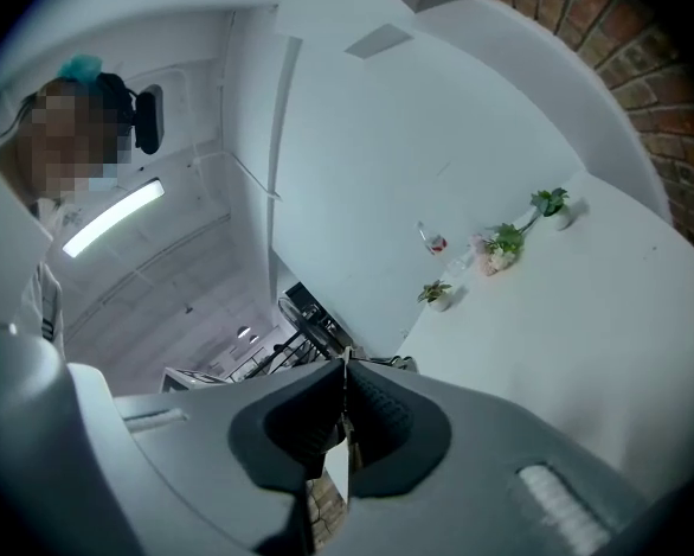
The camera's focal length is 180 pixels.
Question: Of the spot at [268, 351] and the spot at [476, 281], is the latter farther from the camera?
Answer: No

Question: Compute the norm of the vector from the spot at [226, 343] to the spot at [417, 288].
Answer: 567.8 cm

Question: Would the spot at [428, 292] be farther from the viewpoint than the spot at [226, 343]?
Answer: No

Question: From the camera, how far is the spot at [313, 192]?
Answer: 119.5 cm

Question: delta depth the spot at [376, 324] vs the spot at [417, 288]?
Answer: 61.4 cm

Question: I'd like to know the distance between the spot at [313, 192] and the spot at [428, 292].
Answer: 107.9 cm

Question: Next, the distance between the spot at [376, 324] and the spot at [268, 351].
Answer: 407.8 cm

